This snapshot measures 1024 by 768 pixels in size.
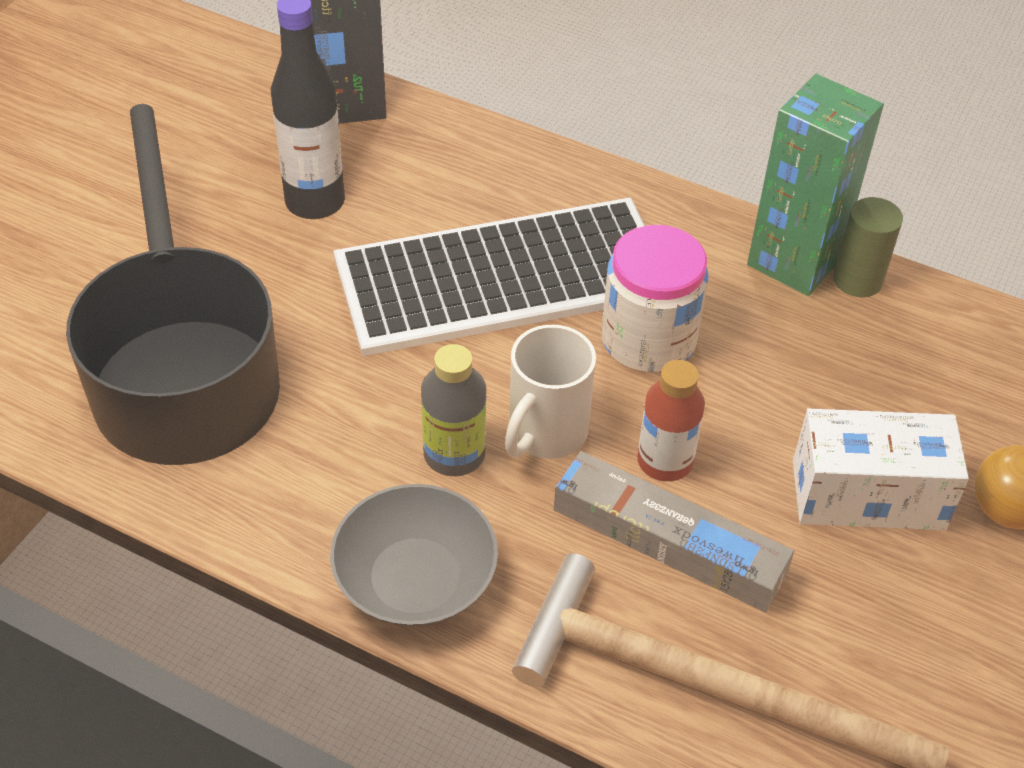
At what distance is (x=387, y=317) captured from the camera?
1.340 metres

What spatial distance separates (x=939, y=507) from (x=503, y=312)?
0.423 meters

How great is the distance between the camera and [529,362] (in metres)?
1.256

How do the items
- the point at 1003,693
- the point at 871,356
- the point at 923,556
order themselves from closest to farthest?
the point at 1003,693
the point at 923,556
the point at 871,356

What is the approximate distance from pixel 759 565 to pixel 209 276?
1.778 ft

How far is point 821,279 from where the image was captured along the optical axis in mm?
1398

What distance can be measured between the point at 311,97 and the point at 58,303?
30.5 cm

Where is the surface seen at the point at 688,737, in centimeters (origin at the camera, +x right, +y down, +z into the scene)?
(13.2, 26.4, 109.3)

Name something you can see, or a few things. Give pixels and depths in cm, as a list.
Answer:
- box (879, 469): 116.8 cm
- jar (654, 297): 125.0 cm

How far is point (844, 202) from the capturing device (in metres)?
1.330

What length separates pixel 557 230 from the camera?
1.417 metres

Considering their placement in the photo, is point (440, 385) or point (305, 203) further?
point (305, 203)

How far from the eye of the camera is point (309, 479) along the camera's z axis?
1239mm

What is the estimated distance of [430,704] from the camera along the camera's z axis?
1.943 meters

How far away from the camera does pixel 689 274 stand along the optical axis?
4.113 feet

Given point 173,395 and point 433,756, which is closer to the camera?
point 173,395

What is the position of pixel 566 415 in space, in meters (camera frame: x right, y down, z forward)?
(0.045, 0.026, 1.217)

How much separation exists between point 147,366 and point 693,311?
48.8cm
